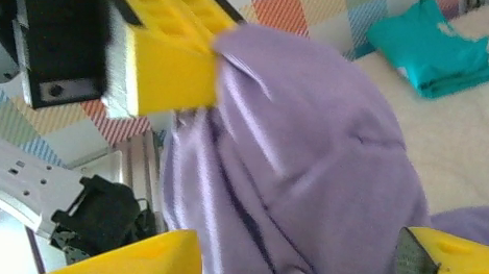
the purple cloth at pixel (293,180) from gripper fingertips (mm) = 29
